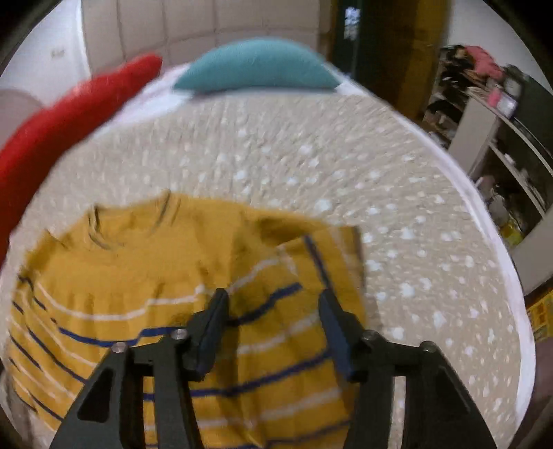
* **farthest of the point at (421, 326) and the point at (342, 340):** the point at (421, 326)
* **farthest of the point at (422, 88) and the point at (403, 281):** the point at (422, 88)
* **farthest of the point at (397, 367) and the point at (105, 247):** the point at (105, 247)
